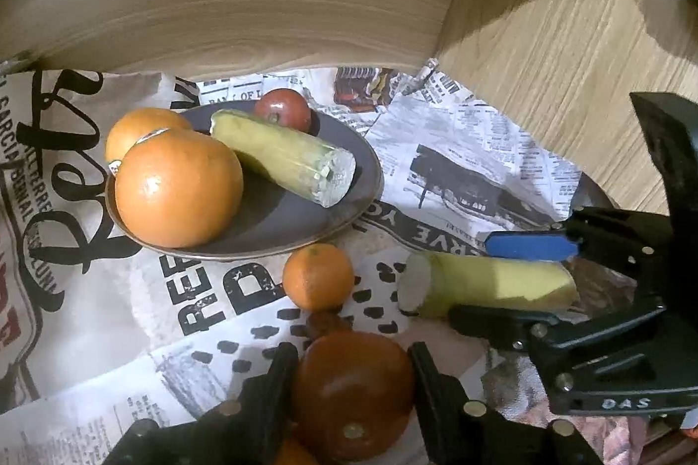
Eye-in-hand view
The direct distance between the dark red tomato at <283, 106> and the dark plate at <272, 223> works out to 4 in.
